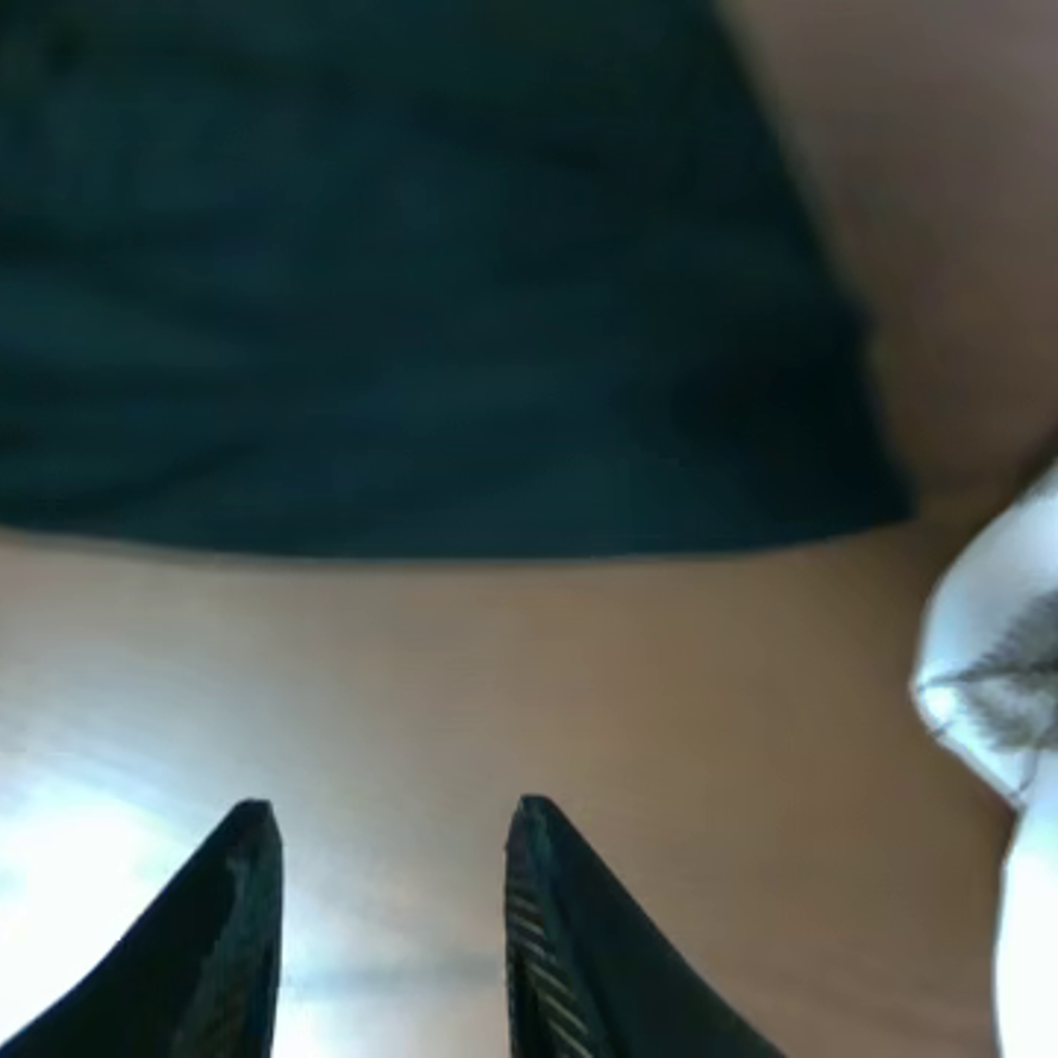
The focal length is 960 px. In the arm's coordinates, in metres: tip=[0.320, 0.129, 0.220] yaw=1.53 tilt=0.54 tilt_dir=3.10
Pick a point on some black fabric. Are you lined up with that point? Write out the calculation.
Black fabric: pixel (268, 277)
Where the gripper would land: (394, 700)
Gap right in the image ≈ -0.046 m
Gap up in the image ≈ 0.146 m
Image right, in the arm's axes = (cos(yaw), sin(yaw)) = (cos(1.53), sin(1.53)) = (0.041, 0.999)
Image up, in the arm's axes = (-sin(yaw), cos(yaw)) = (-0.999, 0.041)
Move = gap right · image right + gap up · image up = -0.046 · (0.041, 0.999) + 0.146 · (-0.999, 0.041) = (-0.148, -0.040) m
New position = tip + move = (0.320, 0.129) + (-0.148, -0.040) = (0.172, 0.089) m
Length of the move = √((-0.148)² + (-0.040)²) = 0.153 m
Lined up (within 0.02 m)? 0.153 ≥ 0.02, so no
